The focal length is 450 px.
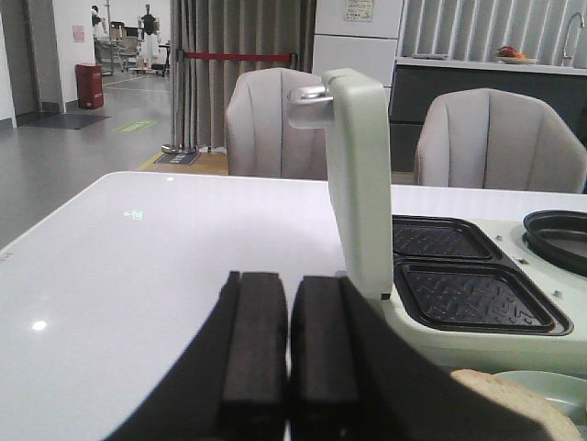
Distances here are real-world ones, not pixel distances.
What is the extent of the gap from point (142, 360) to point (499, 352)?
29.4 cm

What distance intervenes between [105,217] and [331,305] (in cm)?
64.3

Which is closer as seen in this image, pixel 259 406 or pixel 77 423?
pixel 259 406

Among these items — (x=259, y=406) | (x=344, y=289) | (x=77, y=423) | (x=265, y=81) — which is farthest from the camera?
(x=265, y=81)

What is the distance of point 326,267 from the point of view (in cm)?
56.4

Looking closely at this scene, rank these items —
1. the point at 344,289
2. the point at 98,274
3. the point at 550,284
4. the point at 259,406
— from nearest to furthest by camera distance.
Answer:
the point at 259,406
the point at 344,289
the point at 550,284
the point at 98,274

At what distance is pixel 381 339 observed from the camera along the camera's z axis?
0.086 meters

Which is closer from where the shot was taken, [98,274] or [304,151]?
[98,274]

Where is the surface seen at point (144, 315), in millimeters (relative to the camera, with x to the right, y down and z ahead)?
(-149, 114, 448)

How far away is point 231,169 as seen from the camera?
1.653 m

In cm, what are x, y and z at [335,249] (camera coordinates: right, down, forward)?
(5.6, 6.8, 61.7)

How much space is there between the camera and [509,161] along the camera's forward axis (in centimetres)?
135.7

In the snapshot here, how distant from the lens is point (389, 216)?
31.9 cm

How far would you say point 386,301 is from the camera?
15.54 inches

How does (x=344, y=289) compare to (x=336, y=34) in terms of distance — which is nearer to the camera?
(x=344, y=289)

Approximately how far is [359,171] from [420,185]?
103.7 centimetres

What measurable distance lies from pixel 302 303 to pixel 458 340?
0.293 meters

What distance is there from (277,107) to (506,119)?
2.640 ft

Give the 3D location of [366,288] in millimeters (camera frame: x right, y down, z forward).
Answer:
(55, 67, 343)

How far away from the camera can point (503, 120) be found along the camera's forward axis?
4.479 ft

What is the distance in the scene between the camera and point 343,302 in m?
0.103

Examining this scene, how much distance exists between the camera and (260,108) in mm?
1696

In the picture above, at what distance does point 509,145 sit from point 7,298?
4.333 ft
